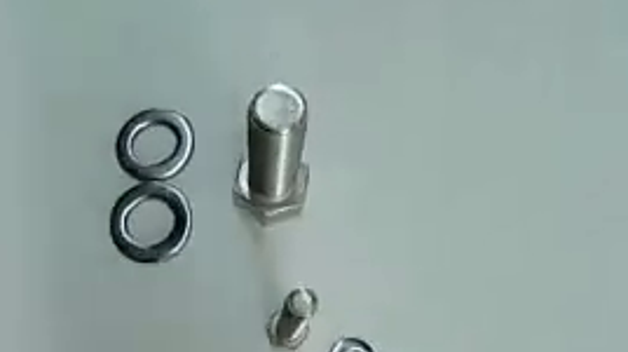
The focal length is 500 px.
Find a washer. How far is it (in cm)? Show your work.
Position in the image: (151, 172)
Edges: (115, 144), (193, 144)
Apparent size = 193 - 115 = 78 px
True size ≈ 3.7 cm
Depth = focal length × true size / apparent size = 500 × 3.7 / 78 = 23.7 cm
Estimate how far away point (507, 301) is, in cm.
20.6
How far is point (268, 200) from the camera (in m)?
0.202
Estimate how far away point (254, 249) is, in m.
0.209
